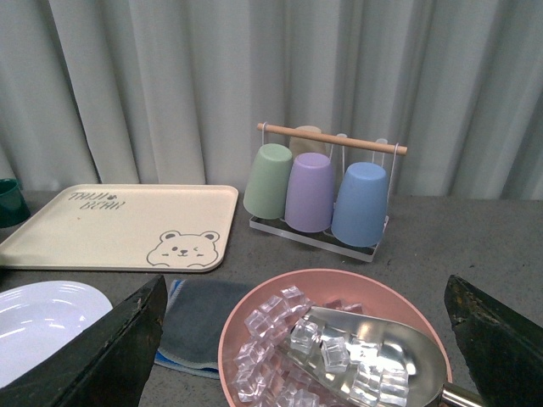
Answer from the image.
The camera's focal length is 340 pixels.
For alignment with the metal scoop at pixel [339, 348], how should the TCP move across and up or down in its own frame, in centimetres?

5.3 right, 19.2 down

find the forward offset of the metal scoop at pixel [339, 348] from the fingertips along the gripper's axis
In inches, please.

4.9

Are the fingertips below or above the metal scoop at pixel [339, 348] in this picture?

above

